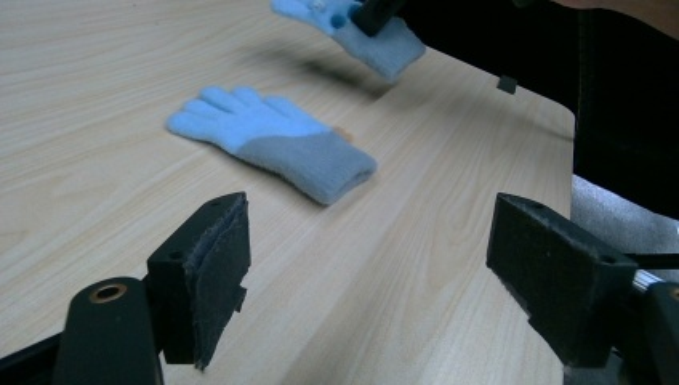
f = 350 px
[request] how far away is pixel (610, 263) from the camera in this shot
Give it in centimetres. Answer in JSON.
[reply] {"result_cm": 6.4}
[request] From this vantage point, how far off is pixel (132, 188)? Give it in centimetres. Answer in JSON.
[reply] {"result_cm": 18.3}
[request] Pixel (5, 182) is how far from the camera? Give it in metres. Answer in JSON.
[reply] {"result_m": 0.169}
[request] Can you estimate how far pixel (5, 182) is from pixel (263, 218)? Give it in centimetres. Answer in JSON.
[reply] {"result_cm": 12.5}
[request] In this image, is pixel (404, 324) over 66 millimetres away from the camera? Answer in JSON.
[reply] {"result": true}
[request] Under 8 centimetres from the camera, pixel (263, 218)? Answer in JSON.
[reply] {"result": false}
